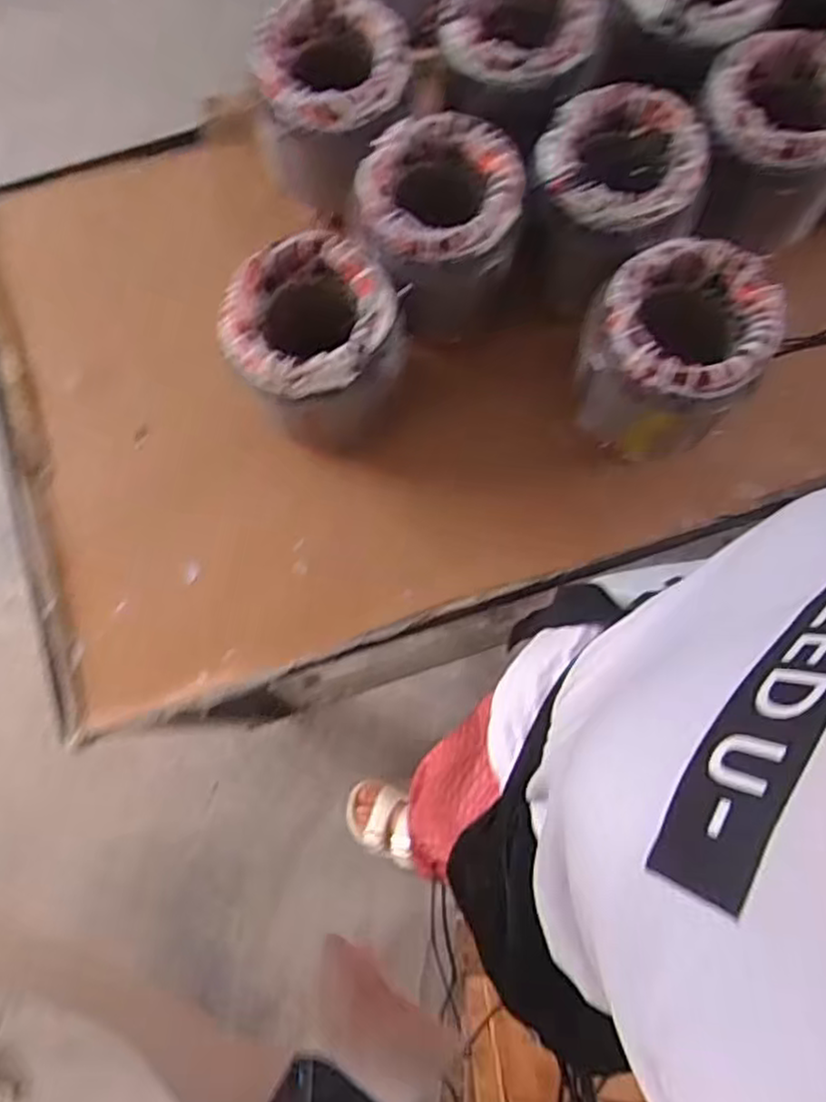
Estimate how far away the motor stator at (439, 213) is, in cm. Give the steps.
Endpoints: (441, 111), (441, 343)
Actual span ≈ 21.4 cm
Span in the image = 343 − 111 = 232 px
Focal length ≈ 710 px
Depth = focal length × actual span ÷ span in the image = 710 × 21.4 ÷ 232 = 65.5 cm
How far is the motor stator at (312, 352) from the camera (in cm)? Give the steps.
Endpoints: (247, 258), (381, 413)
Actual span ≈ 18.5 cm
Span in the image = √((381 − 247)² + (413 − 258)²) = 205 px
Depth = focal length × actual span ÷ span in the image = 710 × 18.5 ÷ 205 = 64.1 cm
